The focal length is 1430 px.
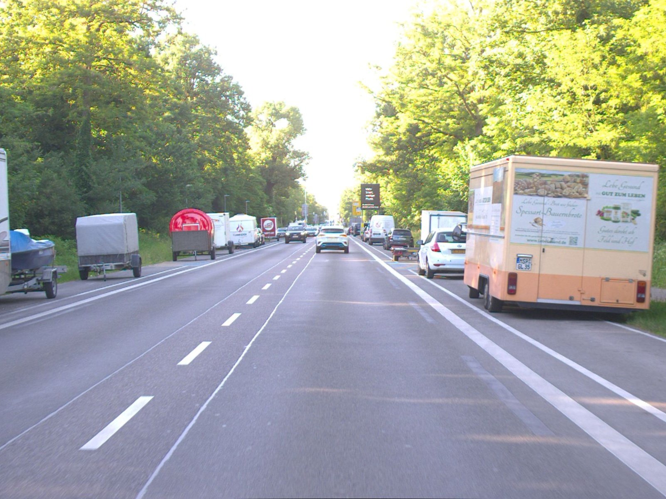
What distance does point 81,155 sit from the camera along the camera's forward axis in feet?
258

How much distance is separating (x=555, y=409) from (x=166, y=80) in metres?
66.0

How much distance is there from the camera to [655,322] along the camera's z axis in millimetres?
22467

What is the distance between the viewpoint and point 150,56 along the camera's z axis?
74.6 metres

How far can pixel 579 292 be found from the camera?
23616mm

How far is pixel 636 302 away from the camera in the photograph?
77.6 ft

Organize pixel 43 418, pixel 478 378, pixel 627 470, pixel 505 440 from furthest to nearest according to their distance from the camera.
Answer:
1. pixel 478 378
2. pixel 43 418
3. pixel 505 440
4. pixel 627 470

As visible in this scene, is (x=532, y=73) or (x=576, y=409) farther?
(x=532, y=73)

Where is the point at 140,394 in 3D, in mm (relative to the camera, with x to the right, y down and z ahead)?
(-1713, 1284, 12717)

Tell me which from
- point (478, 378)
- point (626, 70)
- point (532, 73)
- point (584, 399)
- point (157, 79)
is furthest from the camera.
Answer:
point (157, 79)

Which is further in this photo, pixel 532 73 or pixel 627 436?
pixel 532 73

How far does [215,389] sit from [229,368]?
1.93 meters

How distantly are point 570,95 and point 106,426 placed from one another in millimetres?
51214

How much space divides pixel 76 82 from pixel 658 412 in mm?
64773

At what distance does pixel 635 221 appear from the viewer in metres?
23.6

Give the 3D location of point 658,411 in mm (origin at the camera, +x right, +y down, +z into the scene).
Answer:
(2722, 1341, 11893)

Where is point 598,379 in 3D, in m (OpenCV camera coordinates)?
(2.67, 1.30, 14.31)

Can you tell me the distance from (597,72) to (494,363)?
4608cm

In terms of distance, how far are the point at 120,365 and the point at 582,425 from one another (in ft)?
20.2

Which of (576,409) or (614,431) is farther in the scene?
(576,409)

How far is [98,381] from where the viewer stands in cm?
1393

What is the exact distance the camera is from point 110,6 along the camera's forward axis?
236 ft

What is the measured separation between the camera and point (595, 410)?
1190 centimetres
